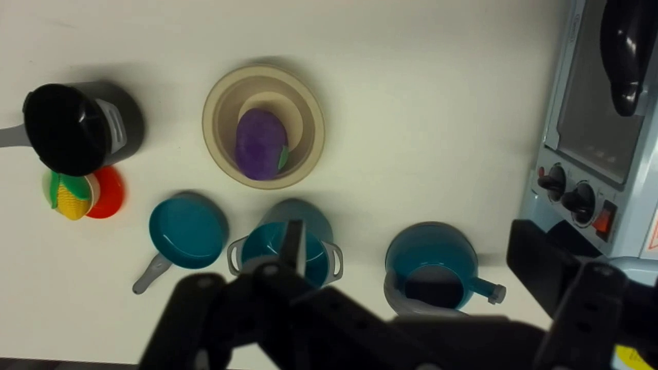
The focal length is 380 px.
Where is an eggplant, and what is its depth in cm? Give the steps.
Pixel: (260, 143)
Opposite edges: (259, 180), (265, 110)
Size in pixels = √((265 − 259)² + (180 − 110)²) = 70 px
Physical size ≈ 8.6 cm
Distance = focal length × physical size ÷ size in pixels = 380 × 8.6 ÷ 70 = 46.7 cm
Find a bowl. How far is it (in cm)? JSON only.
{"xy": [312, 128], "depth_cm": 47.2}
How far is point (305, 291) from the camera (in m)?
0.102
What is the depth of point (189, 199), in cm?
53.2
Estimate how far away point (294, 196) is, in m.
0.532
